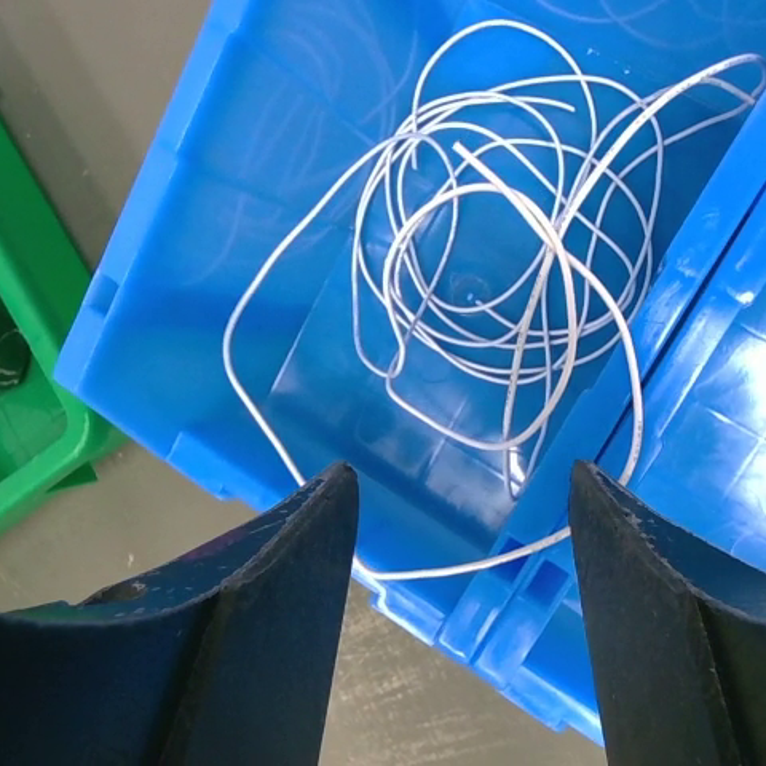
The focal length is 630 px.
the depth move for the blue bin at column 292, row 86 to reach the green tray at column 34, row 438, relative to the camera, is farther
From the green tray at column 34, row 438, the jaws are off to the right as seen in the photo.
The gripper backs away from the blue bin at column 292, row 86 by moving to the right.
